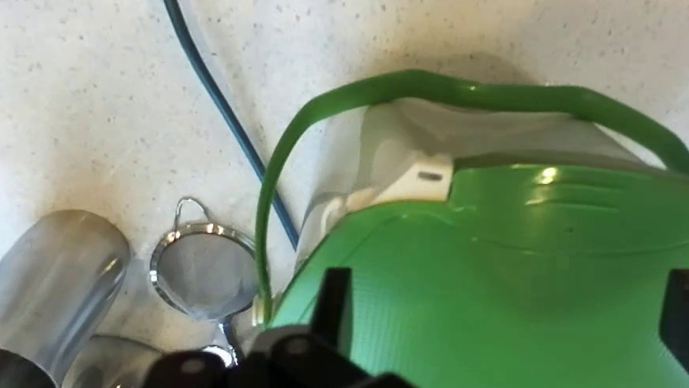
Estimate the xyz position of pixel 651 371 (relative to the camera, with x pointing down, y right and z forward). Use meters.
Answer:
(0.091, 0.158, 0.281)

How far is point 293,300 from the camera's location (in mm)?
262

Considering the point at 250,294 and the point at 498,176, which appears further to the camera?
the point at 250,294

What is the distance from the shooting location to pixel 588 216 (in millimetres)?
233

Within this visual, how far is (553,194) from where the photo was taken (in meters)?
0.229

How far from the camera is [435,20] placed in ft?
1.390

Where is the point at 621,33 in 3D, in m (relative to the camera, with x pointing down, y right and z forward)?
(-0.121, 0.210, 0.429)

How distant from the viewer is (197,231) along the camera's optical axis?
19.69 inches

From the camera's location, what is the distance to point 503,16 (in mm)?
423

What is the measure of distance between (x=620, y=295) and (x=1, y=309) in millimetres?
372

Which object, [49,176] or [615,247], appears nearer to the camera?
[615,247]

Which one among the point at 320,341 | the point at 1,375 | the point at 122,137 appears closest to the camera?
the point at 320,341

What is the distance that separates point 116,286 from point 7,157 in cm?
12.7

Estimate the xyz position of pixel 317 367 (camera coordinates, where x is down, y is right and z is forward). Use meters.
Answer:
(0.033, -0.005, 0.108)

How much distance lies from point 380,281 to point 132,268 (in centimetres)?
33.8

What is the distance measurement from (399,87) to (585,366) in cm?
20.4

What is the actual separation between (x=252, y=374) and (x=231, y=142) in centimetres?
37.0

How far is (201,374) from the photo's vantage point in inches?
4.16

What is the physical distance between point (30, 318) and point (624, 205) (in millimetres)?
361

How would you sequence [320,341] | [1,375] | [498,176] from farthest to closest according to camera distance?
[1,375], [498,176], [320,341]

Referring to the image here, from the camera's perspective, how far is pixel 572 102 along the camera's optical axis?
14.32 inches

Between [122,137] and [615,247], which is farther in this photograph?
[122,137]

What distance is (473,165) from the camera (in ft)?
0.748
